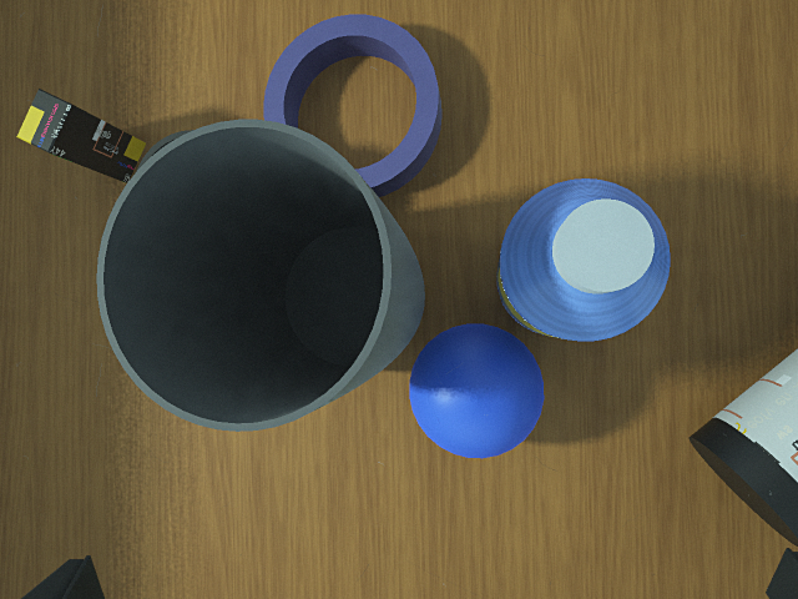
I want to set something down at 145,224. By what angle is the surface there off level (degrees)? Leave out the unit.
90
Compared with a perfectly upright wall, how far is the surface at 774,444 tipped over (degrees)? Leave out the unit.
55
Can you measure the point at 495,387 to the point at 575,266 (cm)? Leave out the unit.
8.6
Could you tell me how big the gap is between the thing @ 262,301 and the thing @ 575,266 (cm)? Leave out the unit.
3.5
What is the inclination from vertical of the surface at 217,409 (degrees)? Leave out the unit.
0
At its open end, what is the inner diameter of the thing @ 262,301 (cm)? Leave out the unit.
9.4
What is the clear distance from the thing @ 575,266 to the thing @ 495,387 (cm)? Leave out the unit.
0.8
